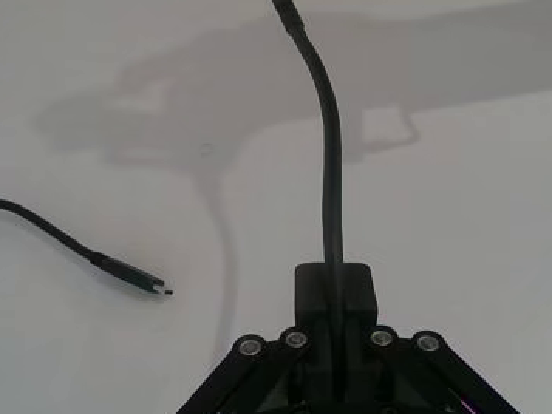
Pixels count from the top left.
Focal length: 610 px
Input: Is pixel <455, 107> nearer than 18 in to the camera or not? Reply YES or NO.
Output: YES
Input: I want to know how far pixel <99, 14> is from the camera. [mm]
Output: 405 mm
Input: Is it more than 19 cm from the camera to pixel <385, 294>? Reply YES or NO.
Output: YES
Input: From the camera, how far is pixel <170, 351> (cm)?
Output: 25.5 cm
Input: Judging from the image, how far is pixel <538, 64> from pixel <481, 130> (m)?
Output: 0.064 m
